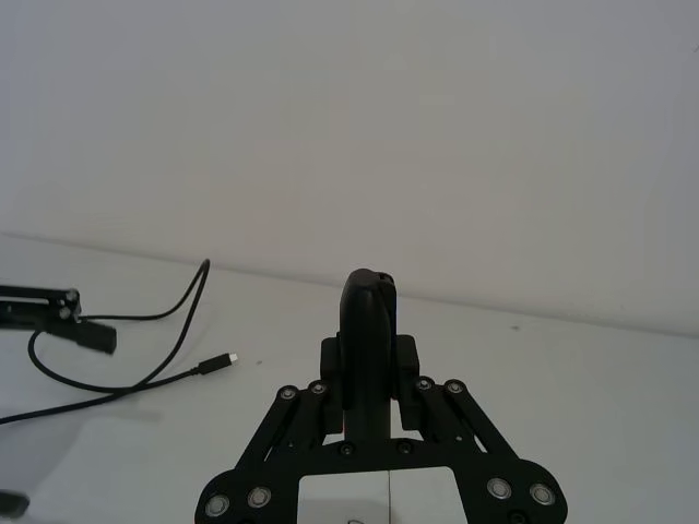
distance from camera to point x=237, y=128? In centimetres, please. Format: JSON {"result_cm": 49.4}
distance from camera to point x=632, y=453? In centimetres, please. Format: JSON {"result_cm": 31.7}
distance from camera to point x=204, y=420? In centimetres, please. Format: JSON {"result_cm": 32.3}
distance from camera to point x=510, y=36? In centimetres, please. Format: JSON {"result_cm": 40.6}
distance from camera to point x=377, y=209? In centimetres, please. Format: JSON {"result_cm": 51.0}
